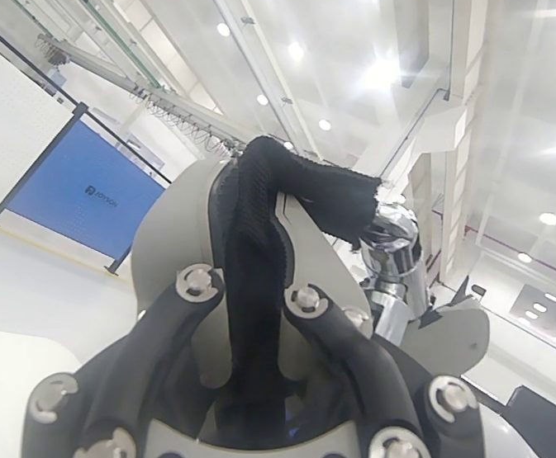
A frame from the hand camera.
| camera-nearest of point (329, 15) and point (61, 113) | point (61, 113) |
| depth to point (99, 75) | 603 cm |
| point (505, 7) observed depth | 319 cm |
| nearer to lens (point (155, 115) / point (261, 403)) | point (261, 403) |
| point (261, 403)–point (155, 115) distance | 666 cm |
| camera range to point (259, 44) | 471 cm |
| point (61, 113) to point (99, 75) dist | 374 cm |
